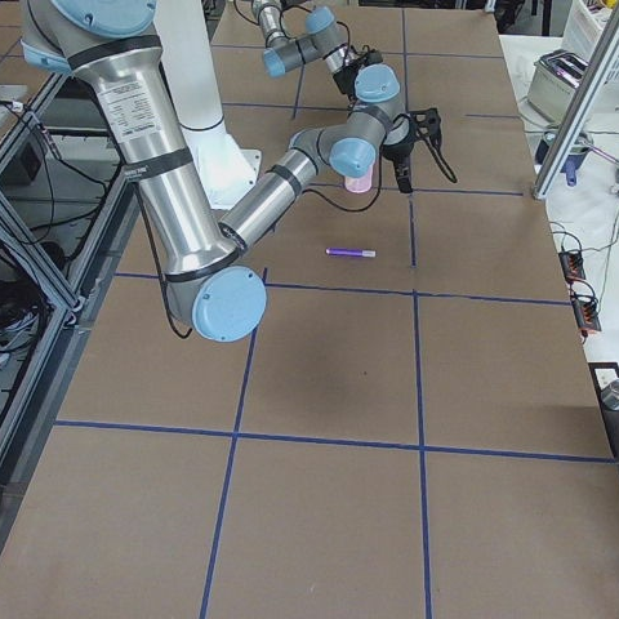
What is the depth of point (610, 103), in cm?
191.1
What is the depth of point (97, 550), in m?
0.897
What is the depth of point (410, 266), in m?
1.294
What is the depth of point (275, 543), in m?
0.904
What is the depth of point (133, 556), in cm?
89.1
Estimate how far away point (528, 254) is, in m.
1.311
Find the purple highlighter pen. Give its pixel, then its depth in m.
(339, 252), 1.314 m
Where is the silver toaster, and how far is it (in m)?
(555, 78), 1.739 m
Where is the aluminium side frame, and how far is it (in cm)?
(14, 258), 181.9 cm
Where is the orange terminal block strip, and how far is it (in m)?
(586, 310), 1.289 m
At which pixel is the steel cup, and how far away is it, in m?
(617, 395), 1.084 m
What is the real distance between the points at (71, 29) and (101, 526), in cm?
84.7
